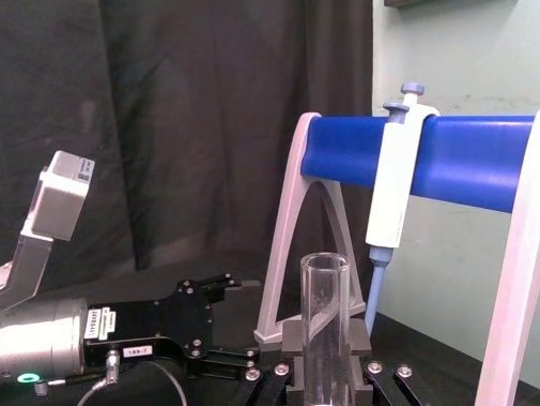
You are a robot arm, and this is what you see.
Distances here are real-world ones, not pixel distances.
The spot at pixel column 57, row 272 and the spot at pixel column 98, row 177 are seven inches apart.
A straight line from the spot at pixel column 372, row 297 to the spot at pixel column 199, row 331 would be six inches long.
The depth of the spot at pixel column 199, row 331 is fourteen inches.
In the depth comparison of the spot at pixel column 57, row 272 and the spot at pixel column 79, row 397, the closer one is the spot at pixel column 79, row 397.
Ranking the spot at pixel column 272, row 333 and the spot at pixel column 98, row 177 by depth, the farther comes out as the spot at pixel column 98, row 177.
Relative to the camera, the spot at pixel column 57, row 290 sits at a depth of twenty-eight inches.
